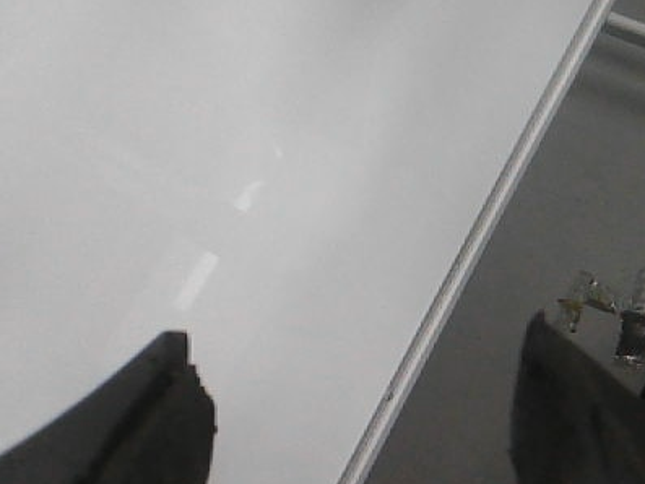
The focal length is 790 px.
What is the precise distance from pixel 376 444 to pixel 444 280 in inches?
3.86

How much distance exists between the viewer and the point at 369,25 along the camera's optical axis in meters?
0.38

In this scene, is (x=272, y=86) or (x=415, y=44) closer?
(x=272, y=86)

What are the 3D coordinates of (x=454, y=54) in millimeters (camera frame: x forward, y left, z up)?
(415, -70, 99)

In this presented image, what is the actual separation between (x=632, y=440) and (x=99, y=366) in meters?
0.27

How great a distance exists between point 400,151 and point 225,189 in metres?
0.10

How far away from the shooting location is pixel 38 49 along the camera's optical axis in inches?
11.19

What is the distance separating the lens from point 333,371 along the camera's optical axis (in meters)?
0.41

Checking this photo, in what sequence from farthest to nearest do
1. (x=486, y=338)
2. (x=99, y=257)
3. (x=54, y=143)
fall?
(x=486, y=338) > (x=99, y=257) > (x=54, y=143)

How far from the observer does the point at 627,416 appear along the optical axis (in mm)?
92

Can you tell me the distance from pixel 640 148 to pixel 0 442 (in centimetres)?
104.8

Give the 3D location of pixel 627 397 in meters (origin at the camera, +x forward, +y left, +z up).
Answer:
(0.096, -0.037, -0.019)

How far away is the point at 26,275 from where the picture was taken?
30.0 cm

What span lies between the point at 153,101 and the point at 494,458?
885 millimetres

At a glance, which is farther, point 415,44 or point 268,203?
point 415,44

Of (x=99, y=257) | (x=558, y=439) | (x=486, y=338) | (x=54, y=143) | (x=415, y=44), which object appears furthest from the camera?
(x=486, y=338)

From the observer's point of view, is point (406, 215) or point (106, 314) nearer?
point (106, 314)

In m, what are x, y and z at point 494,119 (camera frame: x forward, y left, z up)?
(0.448, -0.098, 0.070)

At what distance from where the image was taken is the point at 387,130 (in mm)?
398

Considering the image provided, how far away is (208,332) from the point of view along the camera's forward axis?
1.170 feet

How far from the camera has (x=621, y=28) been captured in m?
1.11

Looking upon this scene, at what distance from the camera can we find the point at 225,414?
373 millimetres

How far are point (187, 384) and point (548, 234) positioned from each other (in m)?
1.08
